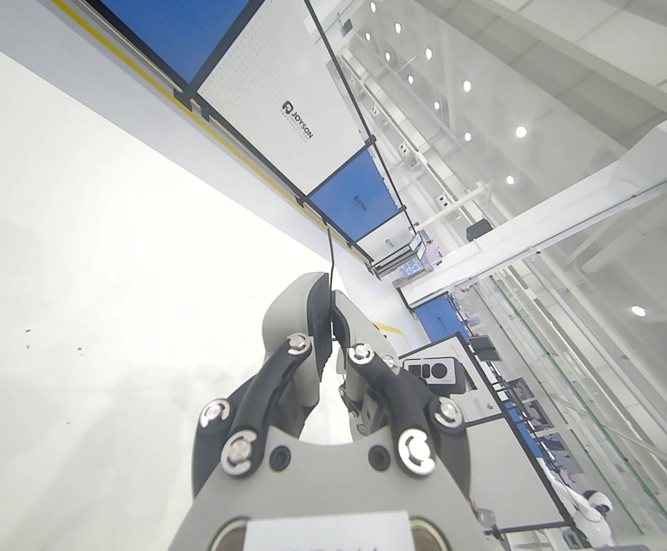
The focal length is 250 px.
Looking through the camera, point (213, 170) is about 1.56 meters away.
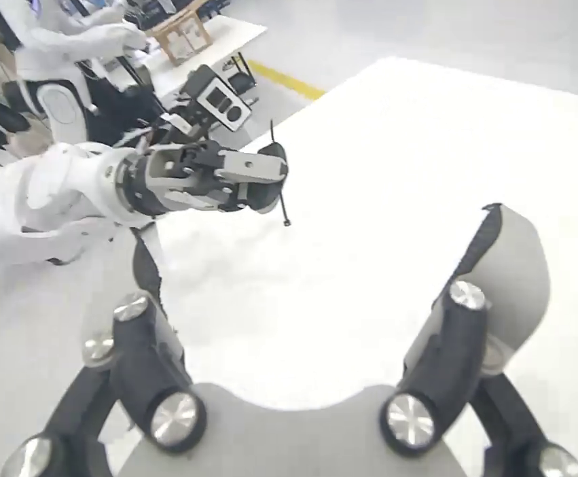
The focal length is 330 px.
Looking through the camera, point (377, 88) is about 0.54 meters away.
